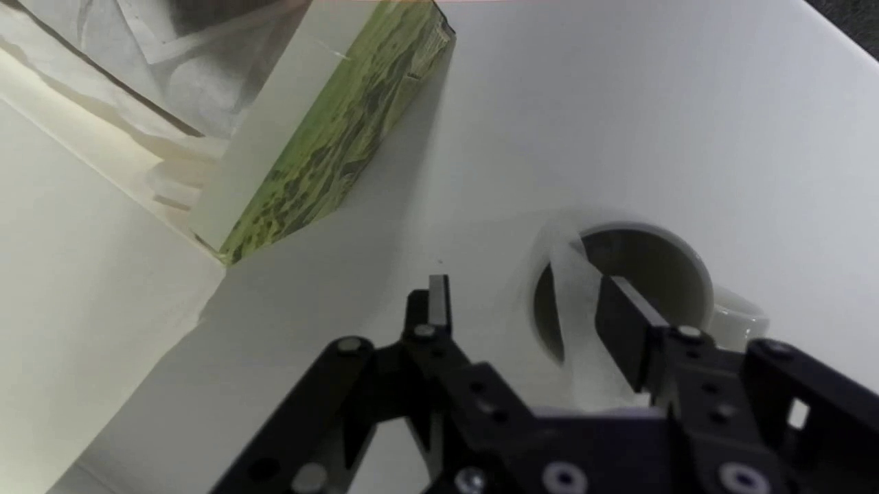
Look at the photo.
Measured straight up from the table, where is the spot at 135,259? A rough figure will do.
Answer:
around 137 mm
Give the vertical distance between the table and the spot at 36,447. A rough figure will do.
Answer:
around 174 mm
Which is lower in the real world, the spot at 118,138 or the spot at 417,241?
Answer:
the spot at 417,241
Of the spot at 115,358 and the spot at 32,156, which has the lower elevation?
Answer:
the spot at 32,156
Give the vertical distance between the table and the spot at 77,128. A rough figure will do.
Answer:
around 114 mm
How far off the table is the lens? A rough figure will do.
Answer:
around 303 mm
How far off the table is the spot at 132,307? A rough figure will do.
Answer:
around 146 mm
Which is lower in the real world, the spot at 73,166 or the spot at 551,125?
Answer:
the spot at 551,125
